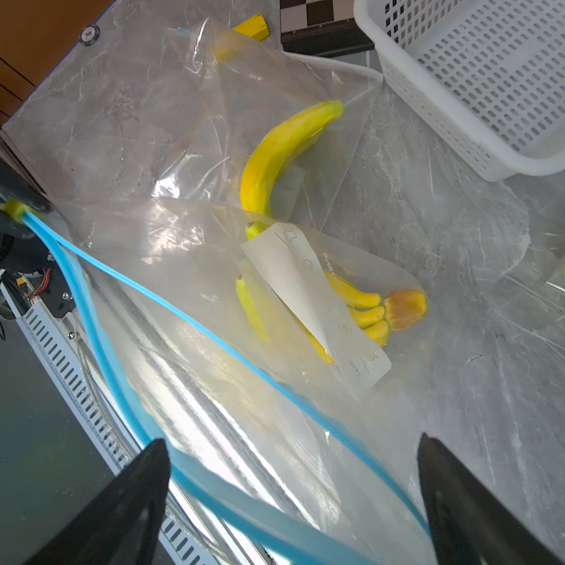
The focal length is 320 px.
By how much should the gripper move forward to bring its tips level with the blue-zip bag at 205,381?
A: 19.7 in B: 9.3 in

B

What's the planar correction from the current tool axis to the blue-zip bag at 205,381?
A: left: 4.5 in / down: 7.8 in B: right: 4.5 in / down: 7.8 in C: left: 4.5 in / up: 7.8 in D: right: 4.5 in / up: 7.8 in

A

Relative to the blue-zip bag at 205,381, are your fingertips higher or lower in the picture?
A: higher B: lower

B

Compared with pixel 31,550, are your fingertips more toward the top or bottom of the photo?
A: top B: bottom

A

